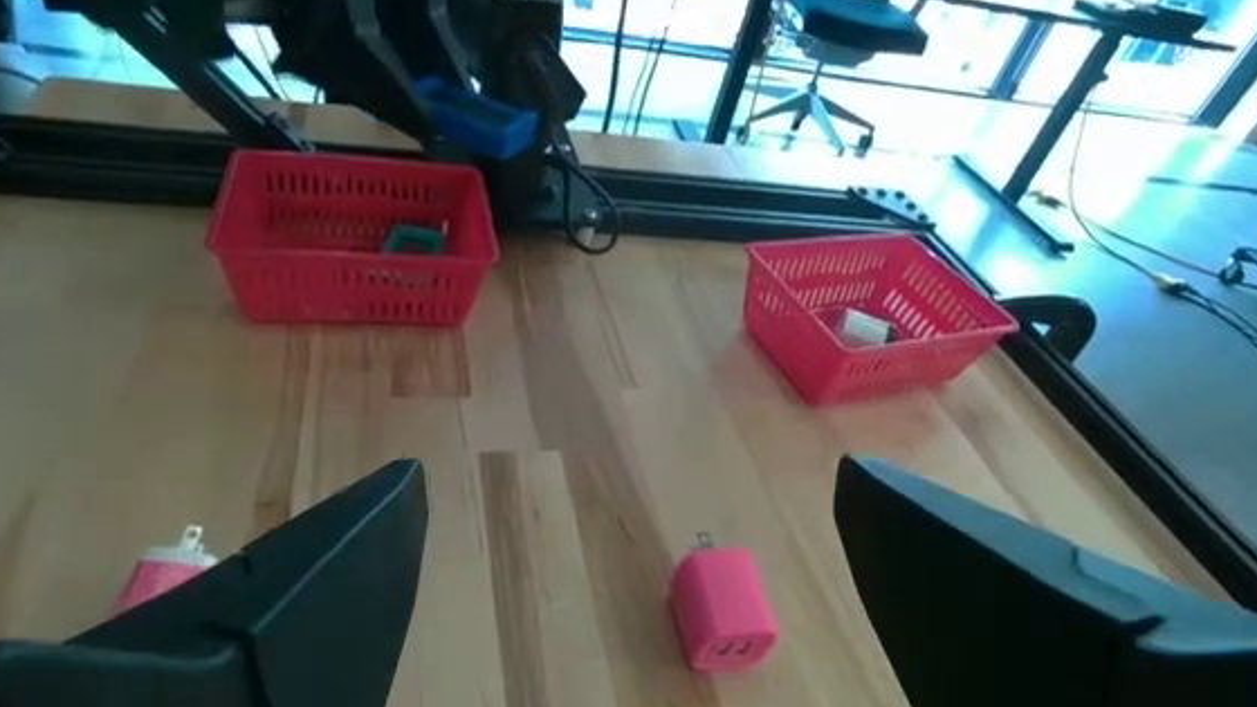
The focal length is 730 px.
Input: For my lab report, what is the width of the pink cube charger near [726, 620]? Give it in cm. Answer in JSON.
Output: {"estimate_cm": 3.9}
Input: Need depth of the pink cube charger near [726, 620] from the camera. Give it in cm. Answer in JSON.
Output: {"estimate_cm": 29.2}
